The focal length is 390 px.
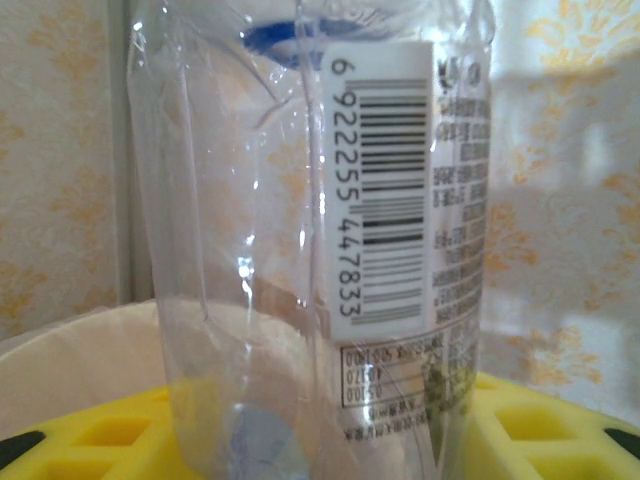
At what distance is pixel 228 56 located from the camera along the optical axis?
2.45 inches

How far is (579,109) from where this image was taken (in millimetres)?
211

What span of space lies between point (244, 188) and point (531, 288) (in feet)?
0.82

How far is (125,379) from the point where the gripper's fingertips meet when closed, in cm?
24.5

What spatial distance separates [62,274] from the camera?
339mm

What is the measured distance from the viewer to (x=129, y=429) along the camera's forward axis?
69 mm

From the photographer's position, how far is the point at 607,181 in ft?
0.71

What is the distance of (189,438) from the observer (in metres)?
0.07

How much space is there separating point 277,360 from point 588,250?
0.789 ft

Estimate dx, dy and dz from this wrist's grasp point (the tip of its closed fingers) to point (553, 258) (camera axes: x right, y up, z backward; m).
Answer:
(0.147, 0.024, -0.150)

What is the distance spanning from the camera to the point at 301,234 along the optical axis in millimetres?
60

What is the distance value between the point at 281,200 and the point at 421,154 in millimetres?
22

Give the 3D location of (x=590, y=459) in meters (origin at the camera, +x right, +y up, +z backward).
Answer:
(0.040, -0.031, -0.056)

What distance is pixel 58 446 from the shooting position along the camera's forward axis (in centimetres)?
6.2

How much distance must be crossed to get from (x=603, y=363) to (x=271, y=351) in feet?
0.91

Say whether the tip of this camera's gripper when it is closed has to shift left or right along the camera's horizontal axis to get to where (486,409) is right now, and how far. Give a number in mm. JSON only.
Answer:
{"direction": "right", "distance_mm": 29}

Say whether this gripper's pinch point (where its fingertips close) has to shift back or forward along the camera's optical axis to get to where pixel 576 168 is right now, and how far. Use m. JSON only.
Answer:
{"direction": "forward", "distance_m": 0.127}

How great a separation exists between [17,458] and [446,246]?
7.2 centimetres

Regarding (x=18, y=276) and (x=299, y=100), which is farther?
(x=18, y=276)

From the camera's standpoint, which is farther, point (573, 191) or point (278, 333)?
point (573, 191)

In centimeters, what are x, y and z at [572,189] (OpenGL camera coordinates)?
(14.9, 3.0, -22.5)

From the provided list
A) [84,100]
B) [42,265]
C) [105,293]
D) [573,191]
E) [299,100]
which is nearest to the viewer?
[299,100]

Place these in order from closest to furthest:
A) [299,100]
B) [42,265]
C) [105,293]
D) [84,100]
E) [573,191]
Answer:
[299,100] → [573,191] → [84,100] → [42,265] → [105,293]

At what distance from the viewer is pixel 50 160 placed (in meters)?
0.29

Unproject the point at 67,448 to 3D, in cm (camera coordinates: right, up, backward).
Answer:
(-3.9, -3.2, -6.1)

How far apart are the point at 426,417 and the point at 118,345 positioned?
27.0cm

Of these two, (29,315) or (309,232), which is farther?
(29,315)
